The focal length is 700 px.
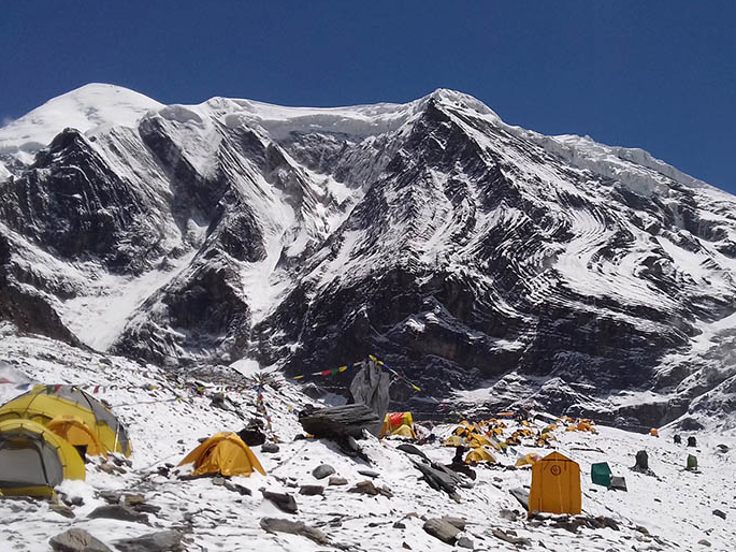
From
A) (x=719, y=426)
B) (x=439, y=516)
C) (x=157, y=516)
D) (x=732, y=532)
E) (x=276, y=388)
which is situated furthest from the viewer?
(x=719, y=426)

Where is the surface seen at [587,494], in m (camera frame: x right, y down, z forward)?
(6.89, 6.88, 21.94)

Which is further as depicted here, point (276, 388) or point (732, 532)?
point (276, 388)

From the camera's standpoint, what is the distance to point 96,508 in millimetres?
10784

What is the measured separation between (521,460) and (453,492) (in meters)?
8.88

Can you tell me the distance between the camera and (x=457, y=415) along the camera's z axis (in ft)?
249

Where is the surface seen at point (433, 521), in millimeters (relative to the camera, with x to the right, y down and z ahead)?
(1191, 4460, 12688)

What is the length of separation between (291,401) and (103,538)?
20.9m

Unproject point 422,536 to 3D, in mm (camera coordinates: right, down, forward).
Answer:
(945, 4495, 12048)

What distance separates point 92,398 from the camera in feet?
57.4

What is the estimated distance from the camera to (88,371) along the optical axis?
72.4 ft

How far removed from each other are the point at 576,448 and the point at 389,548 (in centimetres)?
2266

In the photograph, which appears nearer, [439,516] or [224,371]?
[439,516]

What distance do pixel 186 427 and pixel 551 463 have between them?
32.5ft

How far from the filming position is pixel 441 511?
1474 centimetres

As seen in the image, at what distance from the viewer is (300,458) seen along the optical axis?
53.3 ft

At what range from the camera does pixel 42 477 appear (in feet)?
38.8

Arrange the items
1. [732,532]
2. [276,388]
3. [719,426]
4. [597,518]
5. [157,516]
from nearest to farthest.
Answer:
[157,516] → [597,518] → [732,532] → [276,388] → [719,426]

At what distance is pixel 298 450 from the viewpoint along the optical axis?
1677 cm

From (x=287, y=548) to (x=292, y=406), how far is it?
18249mm

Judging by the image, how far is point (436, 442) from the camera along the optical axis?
101 feet

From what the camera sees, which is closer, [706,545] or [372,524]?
[372,524]

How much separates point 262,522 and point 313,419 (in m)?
6.10
